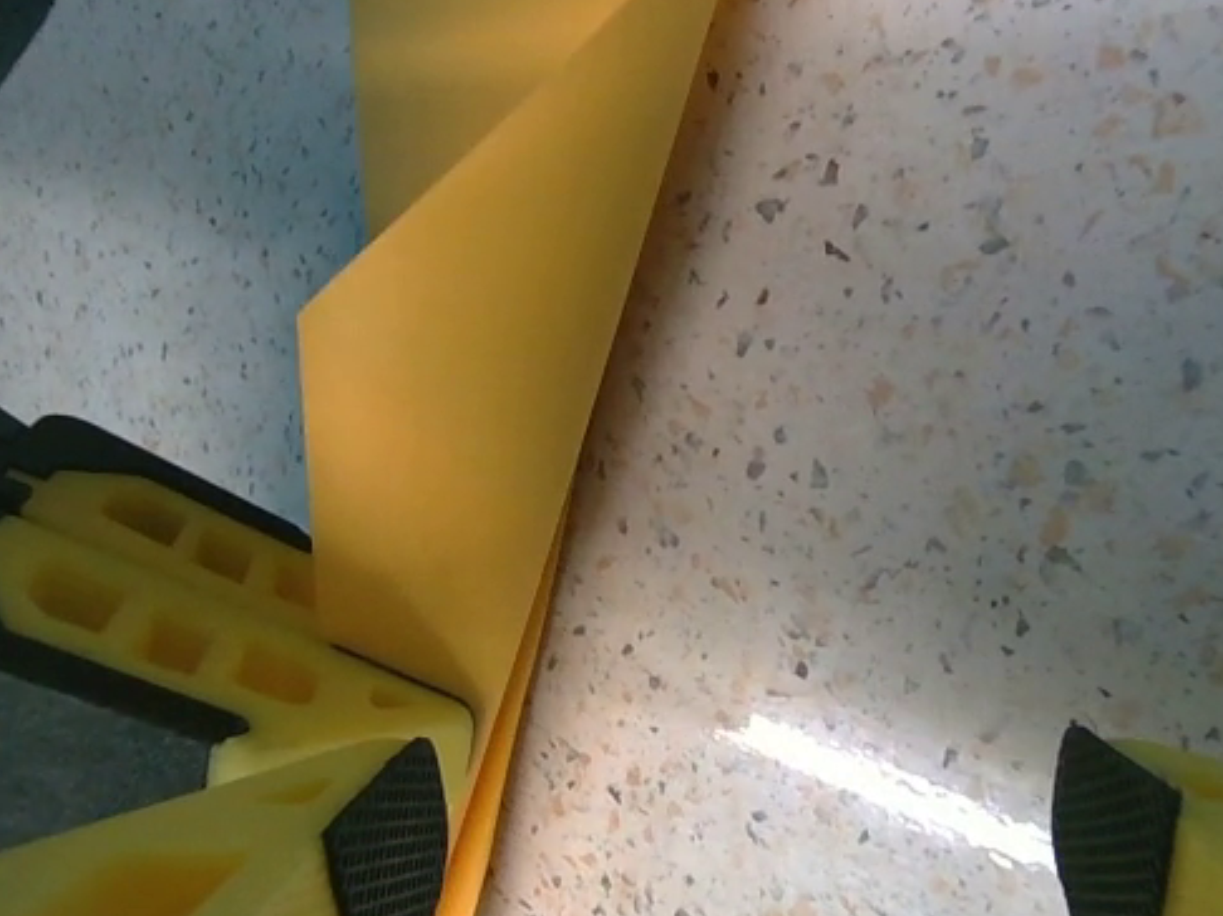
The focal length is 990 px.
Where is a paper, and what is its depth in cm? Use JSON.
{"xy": [534, 11], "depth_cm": 14.8}
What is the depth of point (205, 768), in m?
0.102
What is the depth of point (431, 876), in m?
0.091
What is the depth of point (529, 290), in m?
0.116
